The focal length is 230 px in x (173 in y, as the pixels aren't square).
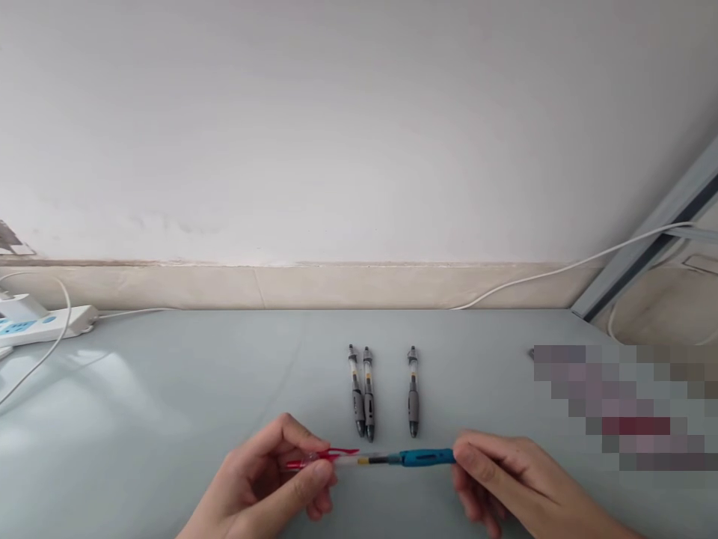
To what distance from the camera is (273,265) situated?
1.373ft

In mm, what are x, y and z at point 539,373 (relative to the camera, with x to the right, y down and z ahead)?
(262, 201, 351)

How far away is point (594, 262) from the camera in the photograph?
1.468 feet

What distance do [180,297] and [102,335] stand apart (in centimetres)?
18.5

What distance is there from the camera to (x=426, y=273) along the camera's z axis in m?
0.434

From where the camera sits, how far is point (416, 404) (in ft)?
0.917

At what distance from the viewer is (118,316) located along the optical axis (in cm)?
42.2

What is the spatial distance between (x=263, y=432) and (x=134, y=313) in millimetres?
436

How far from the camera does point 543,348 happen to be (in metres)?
0.352

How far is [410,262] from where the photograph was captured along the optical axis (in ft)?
1.415

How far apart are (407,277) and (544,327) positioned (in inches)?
10.83

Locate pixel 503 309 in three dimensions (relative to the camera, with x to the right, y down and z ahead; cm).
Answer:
(30.7, 11.3, 51.0)

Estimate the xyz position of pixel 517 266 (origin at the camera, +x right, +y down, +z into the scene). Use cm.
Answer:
(29.0, -0.7, 44.1)

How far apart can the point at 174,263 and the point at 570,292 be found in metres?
0.756

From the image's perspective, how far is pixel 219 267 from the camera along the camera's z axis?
408mm

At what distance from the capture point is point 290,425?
0.183m
